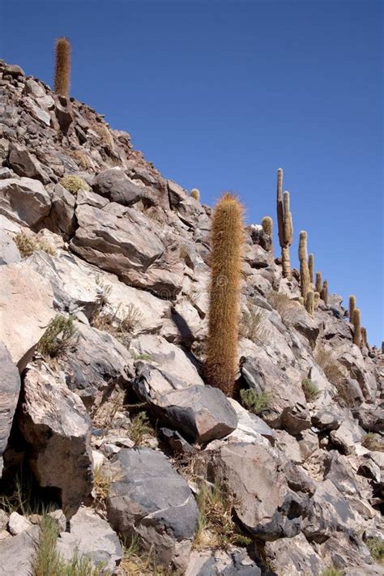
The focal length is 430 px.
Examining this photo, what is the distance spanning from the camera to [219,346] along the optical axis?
6.93 metres

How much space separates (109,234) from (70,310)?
2.48m

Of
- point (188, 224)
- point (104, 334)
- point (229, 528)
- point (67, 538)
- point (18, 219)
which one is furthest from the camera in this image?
point (188, 224)

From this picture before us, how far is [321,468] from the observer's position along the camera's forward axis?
738 centimetres

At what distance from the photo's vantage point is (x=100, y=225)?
25.7 feet

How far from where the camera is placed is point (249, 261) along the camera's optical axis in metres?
15.6

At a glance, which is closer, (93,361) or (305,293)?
(93,361)

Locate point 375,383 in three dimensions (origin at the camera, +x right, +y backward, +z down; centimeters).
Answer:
(744, -1723, 388)

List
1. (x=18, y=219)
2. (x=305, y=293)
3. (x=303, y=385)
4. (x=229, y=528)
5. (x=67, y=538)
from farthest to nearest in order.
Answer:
1. (x=305, y=293)
2. (x=303, y=385)
3. (x=18, y=219)
4. (x=229, y=528)
5. (x=67, y=538)

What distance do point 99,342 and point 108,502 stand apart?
2.08 m

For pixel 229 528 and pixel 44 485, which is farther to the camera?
pixel 229 528

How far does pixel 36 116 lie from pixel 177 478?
11704 mm

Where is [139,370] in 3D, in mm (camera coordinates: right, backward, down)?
(-675, -5492, 1068)

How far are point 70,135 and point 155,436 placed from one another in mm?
11355

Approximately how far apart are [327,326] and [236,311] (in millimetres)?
13535

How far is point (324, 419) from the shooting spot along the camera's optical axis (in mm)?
8172

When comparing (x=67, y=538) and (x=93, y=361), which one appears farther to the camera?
(x=93, y=361)

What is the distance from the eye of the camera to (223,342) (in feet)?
22.7

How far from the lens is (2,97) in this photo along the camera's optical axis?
12062 millimetres

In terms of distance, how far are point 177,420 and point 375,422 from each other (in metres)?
7.92

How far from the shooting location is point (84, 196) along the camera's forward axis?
332 inches

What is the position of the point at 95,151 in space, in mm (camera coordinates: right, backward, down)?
(-3197, -14039, -4522)

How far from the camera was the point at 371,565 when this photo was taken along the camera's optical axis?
5.39 metres
